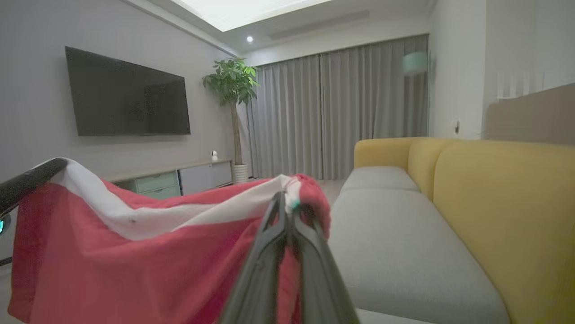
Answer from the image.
Input: Find the distance between the garment seen at (134, 266) and the camera. I need it in m. Leave out the unit.
Output: 0.13
Input: How far away from the viewer does the yellow backrest seen at (507, 197) sit in m? Leave out the unit.
Output: 0.57
Input: closer to camera: the spot at (469, 50) or the spot at (332, 100)?
Output: spot at (469, 50)
